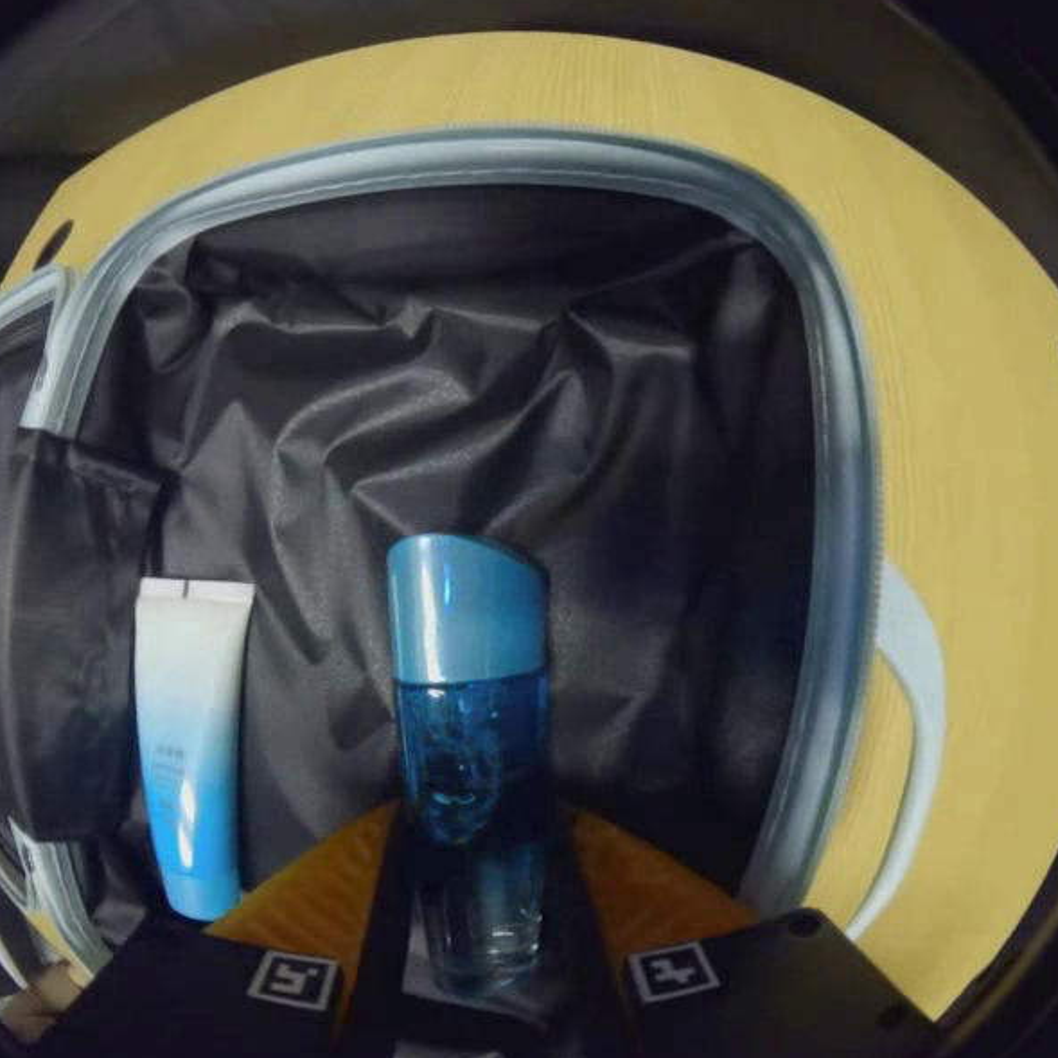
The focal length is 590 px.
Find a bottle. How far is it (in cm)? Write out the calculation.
Location: (460, 582)
Edge pixels: (403, 767), (549, 762)
Span in pixels = √((549 − 403)² + (767 − 762)²) = 146 px
True span ≈ 3.4 cm
Depth = focal length × true span / span in pixels = 590 × 3.4 / 146 = 13.7 cm
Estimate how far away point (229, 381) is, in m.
0.18
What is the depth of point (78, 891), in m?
0.19
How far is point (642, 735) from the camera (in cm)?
15.0
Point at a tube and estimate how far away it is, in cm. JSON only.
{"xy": [189, 609], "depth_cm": 18.6}
